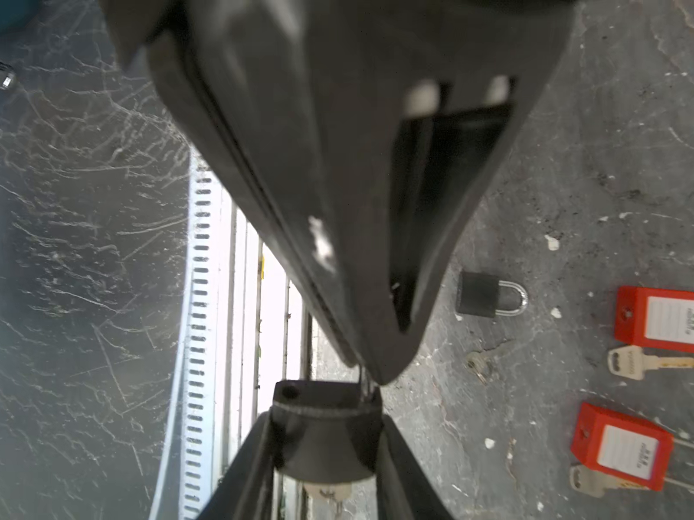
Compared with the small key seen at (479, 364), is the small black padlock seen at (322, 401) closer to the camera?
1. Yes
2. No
1.
